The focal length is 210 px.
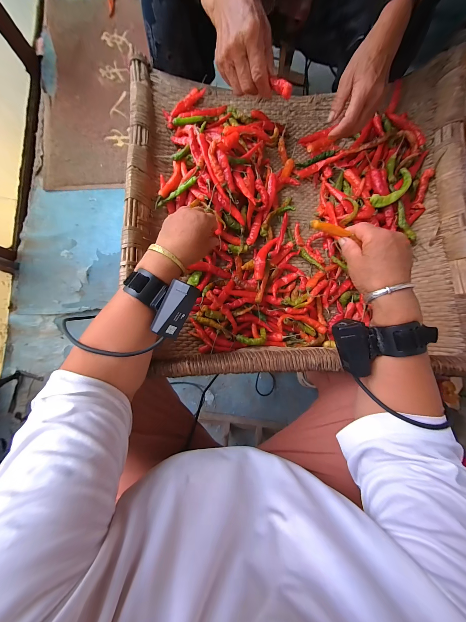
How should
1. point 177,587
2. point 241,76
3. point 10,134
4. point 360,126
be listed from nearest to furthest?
1. point 177,587
2. point 241,76
3. point 360,126
4. point 10,134

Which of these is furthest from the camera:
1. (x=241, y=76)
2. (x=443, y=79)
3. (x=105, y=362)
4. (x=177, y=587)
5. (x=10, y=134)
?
(x=10, y=134)

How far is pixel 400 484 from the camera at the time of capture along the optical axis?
22.2cm

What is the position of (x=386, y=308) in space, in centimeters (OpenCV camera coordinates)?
(17.2, -0.2, 23.9)

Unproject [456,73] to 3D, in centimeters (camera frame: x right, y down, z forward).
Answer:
(41.9, -44.3, 39.8)

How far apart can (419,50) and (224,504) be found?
133.0 cm

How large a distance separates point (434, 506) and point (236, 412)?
0.57 meters

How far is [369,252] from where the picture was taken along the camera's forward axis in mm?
249

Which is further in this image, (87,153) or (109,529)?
(87,153)

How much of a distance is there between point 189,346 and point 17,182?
940 millimetres

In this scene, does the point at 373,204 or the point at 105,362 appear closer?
the point at 105,362

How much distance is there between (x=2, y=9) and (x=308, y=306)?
139.6cm

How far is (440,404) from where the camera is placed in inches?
9.69

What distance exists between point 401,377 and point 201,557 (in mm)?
262

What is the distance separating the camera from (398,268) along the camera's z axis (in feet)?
0.78

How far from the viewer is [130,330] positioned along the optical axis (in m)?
0.25

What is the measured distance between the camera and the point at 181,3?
0.37 meters

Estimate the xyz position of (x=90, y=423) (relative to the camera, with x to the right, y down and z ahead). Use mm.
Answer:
(-135, 107, 202)

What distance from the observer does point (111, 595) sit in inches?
5.27

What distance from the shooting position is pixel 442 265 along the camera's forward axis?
37.7 centimetres

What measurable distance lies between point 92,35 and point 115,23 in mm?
107

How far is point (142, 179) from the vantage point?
0.38m
